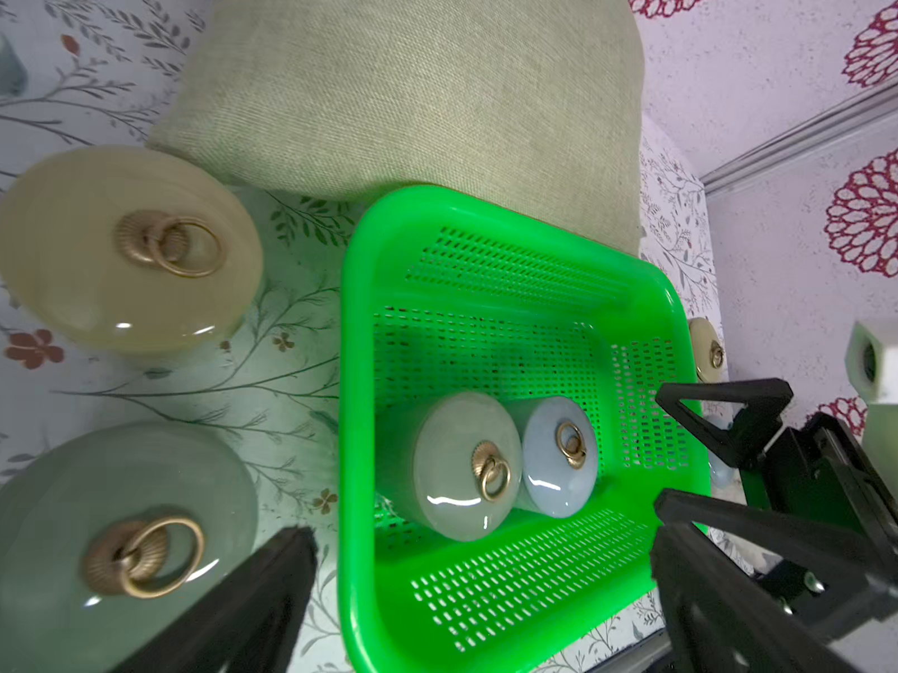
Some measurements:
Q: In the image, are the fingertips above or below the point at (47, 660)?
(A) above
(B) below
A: A
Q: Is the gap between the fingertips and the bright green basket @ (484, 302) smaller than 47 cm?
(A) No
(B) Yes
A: B
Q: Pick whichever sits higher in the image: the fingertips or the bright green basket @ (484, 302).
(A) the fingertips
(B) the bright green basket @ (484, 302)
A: B
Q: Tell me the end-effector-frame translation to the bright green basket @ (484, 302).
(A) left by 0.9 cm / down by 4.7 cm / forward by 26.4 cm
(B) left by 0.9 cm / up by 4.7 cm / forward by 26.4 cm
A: A
